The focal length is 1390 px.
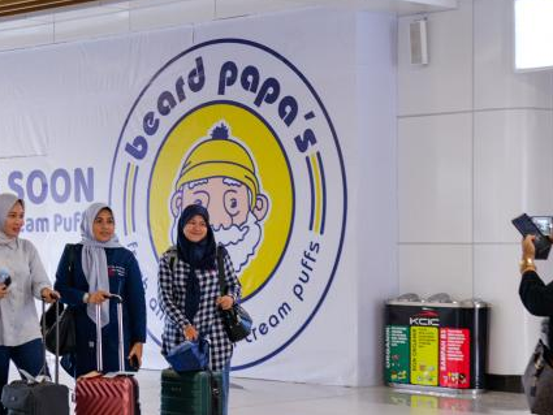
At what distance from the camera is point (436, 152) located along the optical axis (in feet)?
40.3

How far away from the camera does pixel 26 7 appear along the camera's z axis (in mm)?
14260

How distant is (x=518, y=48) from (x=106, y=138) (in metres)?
4.64

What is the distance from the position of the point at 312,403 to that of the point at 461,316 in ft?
5.36

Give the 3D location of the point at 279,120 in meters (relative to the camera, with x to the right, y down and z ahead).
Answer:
(0.02, -0.79, 12.71)

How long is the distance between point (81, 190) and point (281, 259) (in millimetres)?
2958

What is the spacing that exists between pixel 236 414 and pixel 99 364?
263 cm

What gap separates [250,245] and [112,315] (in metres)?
5.00

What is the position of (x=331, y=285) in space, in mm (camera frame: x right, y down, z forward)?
(479, 689, 12330)

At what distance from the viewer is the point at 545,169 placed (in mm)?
11910

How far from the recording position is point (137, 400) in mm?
7619

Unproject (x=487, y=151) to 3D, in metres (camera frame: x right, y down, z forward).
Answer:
(1.77, -0.47, 11.95)

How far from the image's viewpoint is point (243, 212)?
1304 cm

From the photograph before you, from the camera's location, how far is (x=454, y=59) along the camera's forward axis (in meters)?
12.2

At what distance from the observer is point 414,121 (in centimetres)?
1245

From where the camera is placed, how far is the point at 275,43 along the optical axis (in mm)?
12777

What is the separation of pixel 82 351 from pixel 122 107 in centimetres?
654

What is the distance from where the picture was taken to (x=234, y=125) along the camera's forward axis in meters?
13.1
